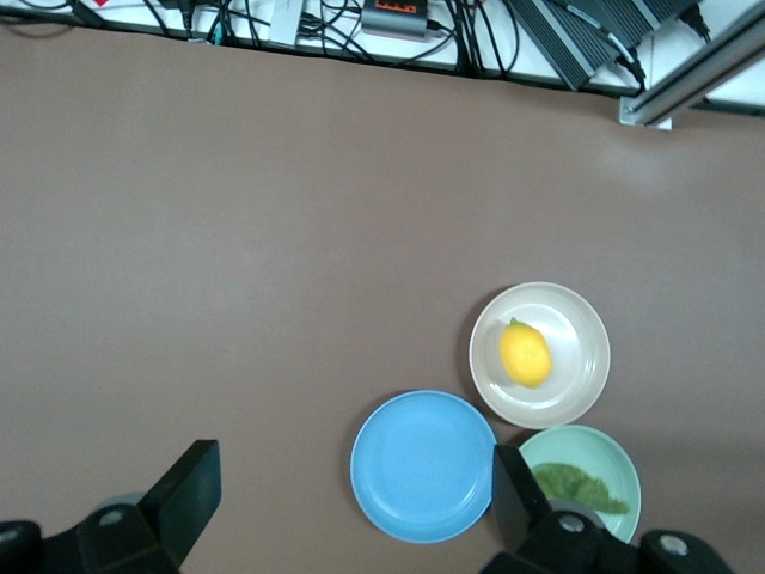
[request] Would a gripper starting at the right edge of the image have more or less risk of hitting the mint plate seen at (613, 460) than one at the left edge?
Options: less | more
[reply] more
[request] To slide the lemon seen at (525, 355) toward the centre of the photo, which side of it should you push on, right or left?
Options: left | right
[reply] right
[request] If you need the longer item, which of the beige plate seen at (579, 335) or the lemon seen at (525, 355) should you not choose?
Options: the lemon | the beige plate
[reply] the lemon
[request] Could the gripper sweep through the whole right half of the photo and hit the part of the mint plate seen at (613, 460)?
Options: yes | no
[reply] yes
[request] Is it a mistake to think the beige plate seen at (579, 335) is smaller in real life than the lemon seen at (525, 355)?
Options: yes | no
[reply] yes
